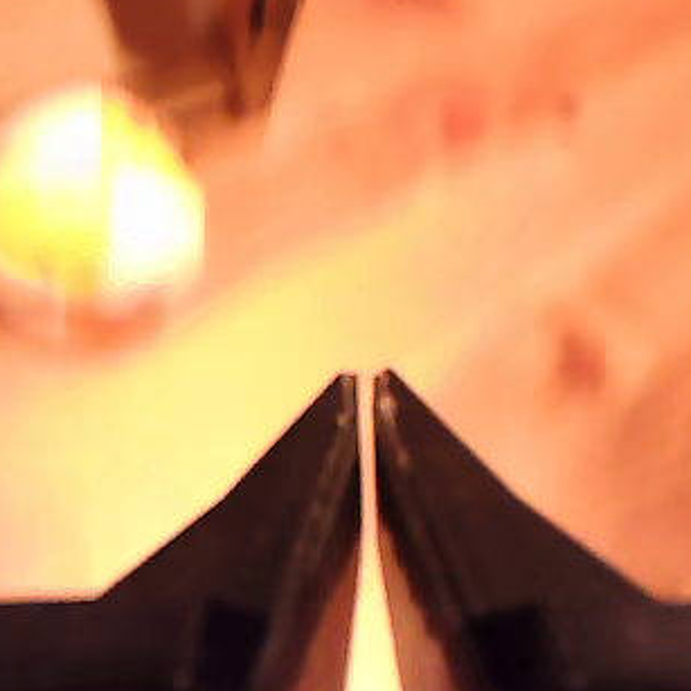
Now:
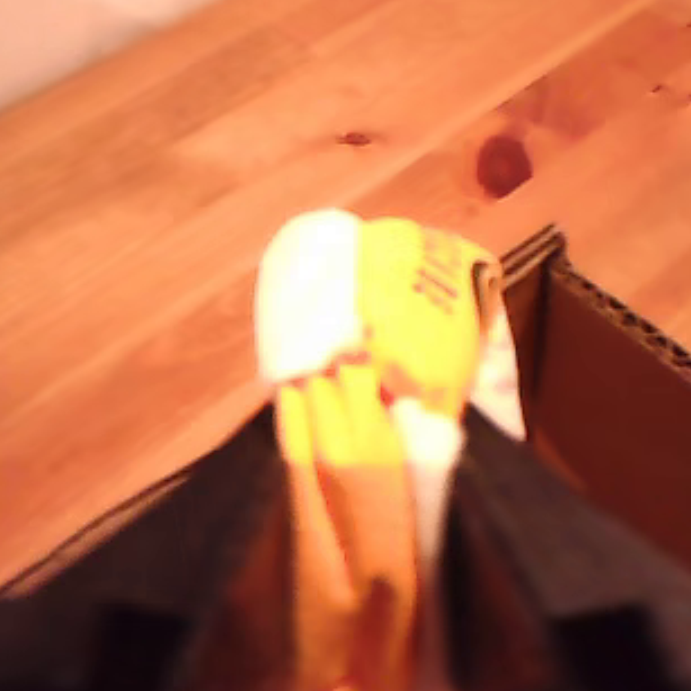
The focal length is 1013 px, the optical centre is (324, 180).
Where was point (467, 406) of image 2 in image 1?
moved
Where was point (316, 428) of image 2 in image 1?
moved
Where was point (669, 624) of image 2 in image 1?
on the gripper
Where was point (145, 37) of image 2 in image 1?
out of view
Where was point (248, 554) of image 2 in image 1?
on the gripper
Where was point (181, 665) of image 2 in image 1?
on the gripper
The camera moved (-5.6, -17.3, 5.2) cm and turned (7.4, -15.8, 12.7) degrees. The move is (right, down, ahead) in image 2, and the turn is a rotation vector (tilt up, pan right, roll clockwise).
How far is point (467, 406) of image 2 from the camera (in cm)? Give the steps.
Match in image 1: it moved, so can't triangulate
Depth by eye ≈ 11.3 cm
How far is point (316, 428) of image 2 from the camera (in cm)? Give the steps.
Match in image 1: it moved, so can't triangulate
Depth by eye ≈ 10.2 cm
